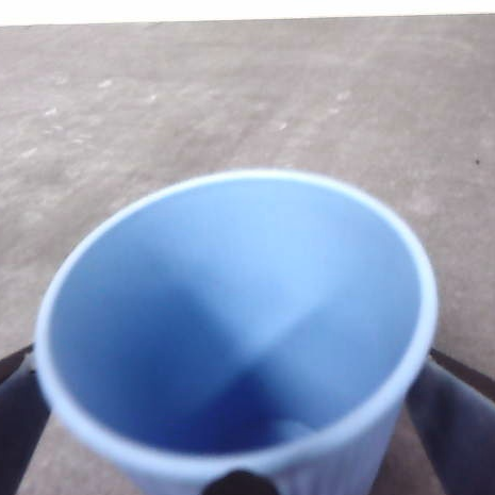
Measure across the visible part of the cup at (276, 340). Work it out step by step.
True size ≈ 7.4 cm
Endpoints: (35, 340), (431, 340)
Size in the image = 431 - 35 = 396 px
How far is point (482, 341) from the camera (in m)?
0.203
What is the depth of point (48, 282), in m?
0.279
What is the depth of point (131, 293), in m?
0.127
